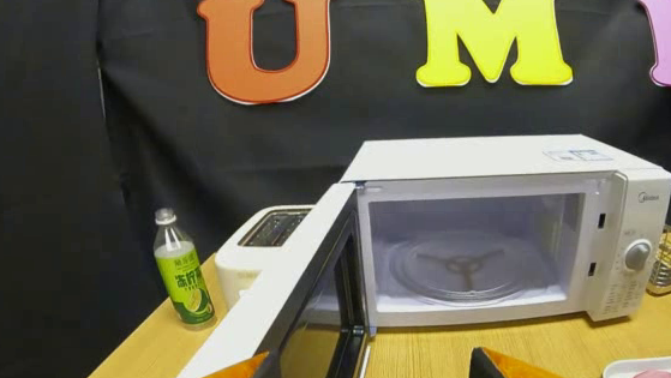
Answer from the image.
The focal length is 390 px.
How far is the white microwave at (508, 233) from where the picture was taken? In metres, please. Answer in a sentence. The z-distance from the camera to the white microwave at (508, 233) is 0.594m.
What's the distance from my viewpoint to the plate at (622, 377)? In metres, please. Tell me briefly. The plate at (622, 377) sits 0.300m from the camera.
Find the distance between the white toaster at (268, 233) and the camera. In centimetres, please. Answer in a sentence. Along the camera's viewing axis, the white toaster at (268, 233) is 51.5cm out.
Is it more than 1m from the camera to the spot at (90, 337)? No.
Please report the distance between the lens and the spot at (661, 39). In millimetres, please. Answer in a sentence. From the viewpoint of this photo, the spot at (661, 39) is 597mm away.
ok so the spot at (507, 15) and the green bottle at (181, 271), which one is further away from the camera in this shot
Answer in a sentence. Between the spot at (507, 15) and the green bottle at (181, 271), the one lying at greater depth is the spot at (507, 15).
